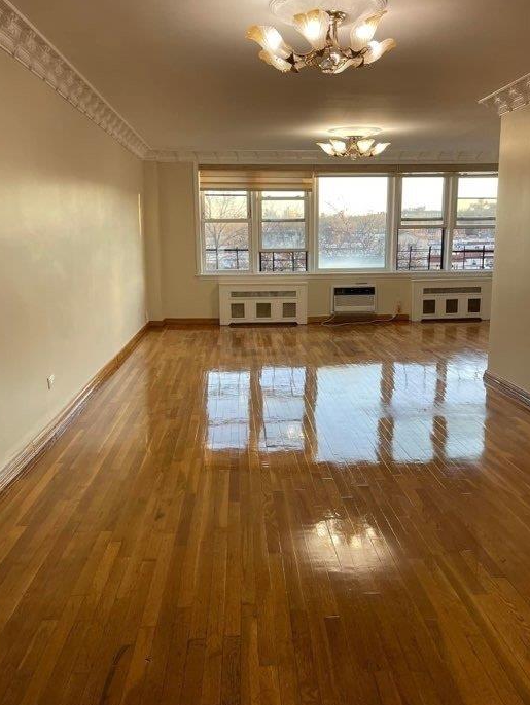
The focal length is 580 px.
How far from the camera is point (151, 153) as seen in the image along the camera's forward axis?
884cm

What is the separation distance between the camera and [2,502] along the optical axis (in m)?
3.27

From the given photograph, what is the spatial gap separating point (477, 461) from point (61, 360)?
3.14m

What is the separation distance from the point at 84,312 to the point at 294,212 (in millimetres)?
5105

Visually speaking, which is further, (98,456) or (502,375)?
(502,375)

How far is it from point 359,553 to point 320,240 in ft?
24.8

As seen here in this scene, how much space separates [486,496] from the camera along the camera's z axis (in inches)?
129

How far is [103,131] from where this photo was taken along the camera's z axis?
245 inches

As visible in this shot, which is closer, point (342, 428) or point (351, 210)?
point (342, 428)

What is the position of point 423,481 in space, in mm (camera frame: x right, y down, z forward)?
(946, 770, 3478)

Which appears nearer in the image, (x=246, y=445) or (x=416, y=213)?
(x=246, y=445)

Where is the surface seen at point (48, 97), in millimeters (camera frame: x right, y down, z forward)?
(-1598, -1894, 4341)

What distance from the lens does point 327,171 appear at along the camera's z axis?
30.8 feet

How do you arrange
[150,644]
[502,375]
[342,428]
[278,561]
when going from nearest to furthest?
[150,644]
[278,561]
[342,428]
[502,375]

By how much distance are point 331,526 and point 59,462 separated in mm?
1904

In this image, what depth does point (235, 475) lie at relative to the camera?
3612 millimetres

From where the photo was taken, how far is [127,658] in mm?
2056

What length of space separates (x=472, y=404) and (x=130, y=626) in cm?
369

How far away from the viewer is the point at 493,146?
8.38 metres

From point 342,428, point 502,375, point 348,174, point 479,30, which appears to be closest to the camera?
point 479,30

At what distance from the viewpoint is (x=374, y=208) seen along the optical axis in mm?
9670

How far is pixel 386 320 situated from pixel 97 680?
27.5ft

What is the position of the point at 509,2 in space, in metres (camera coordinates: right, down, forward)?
(1.34, -1.92, 3.14)
